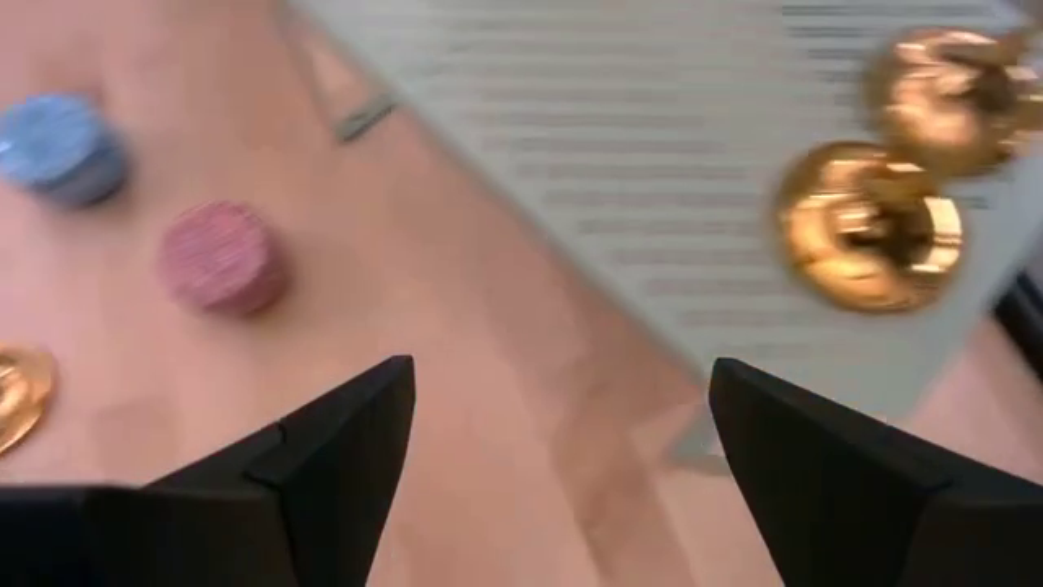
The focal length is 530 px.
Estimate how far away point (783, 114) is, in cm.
20.1
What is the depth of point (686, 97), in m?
0.205
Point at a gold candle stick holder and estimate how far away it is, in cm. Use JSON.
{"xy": [26, 366], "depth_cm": 30.2}
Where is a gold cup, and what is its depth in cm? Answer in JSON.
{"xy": [871, 222], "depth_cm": 18.7}
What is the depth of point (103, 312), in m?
0.316
